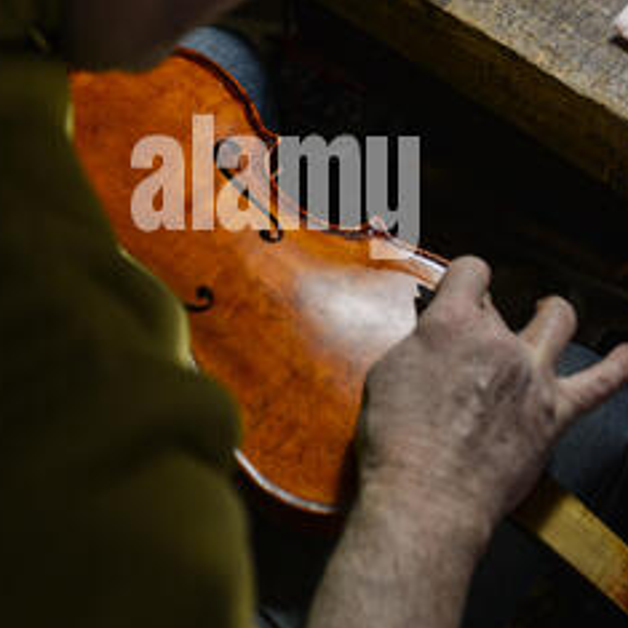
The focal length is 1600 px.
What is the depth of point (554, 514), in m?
0.761
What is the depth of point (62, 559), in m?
0.516
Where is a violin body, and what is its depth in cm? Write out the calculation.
Location: (255, 276)
Endpoints: (137, 78), (351, 485)
Apparent span = √((351 − 137)² + (485 − 78)²) = 460 px
True span ≈ 24.3 cm
Depth = focal length × true span / apparent span = 1600 × 24.3 / 460 = 84.5 cm
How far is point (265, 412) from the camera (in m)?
0.809
